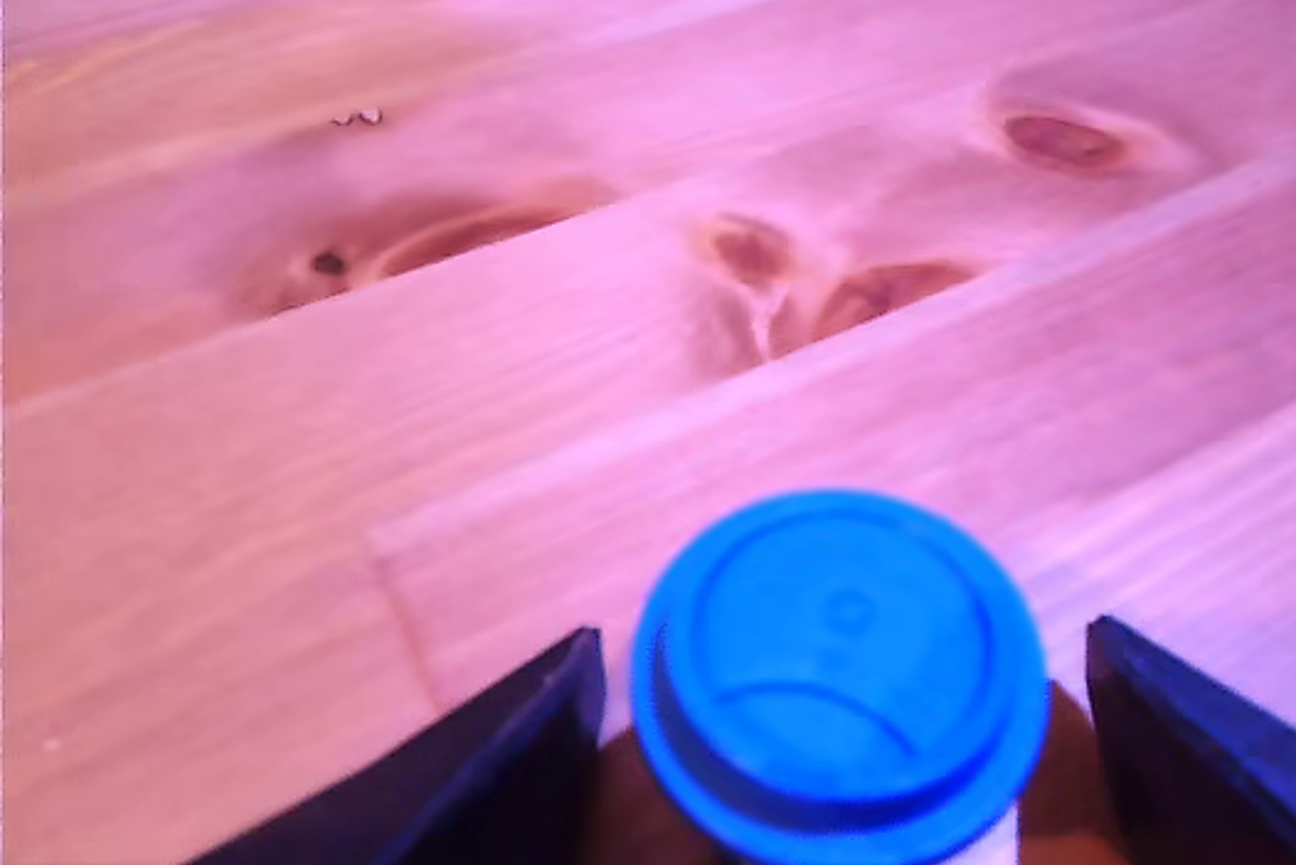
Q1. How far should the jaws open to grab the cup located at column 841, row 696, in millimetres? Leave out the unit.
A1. 36

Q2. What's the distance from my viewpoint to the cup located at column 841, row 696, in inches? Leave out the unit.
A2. 4

